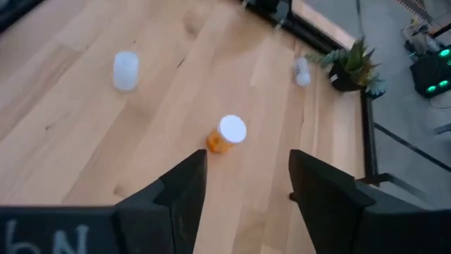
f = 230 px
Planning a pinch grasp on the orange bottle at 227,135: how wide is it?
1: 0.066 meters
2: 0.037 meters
2
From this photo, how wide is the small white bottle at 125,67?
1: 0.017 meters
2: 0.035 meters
2
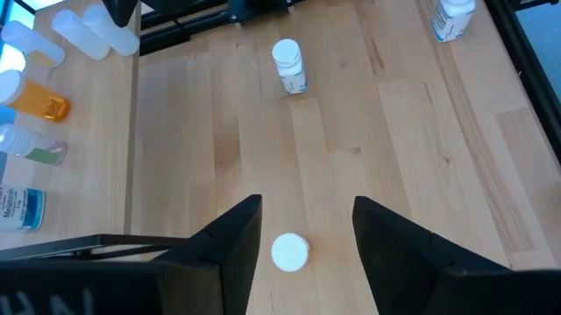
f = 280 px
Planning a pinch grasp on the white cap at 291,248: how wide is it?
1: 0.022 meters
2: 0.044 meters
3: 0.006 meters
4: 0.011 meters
2
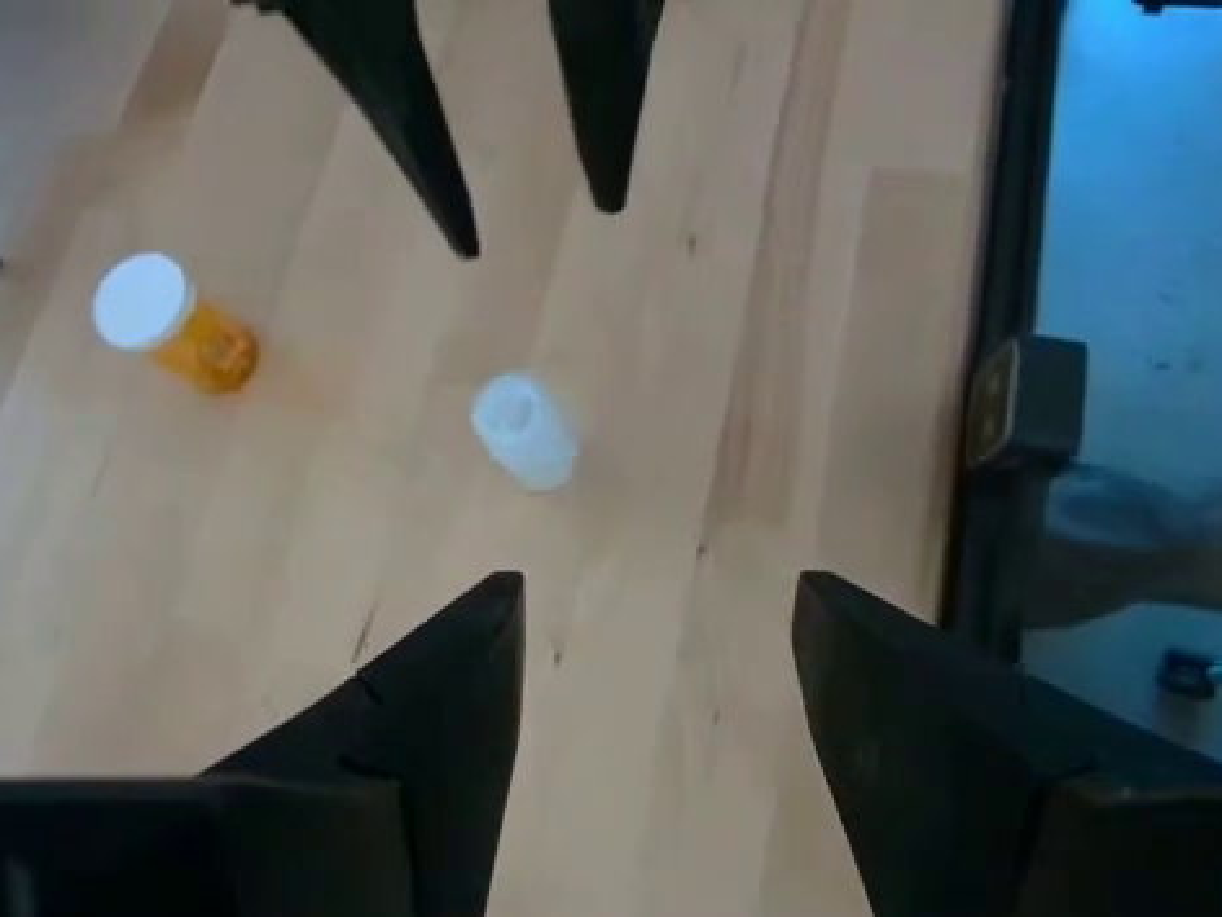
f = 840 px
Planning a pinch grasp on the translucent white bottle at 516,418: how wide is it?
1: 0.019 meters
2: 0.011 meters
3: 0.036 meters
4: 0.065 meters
3
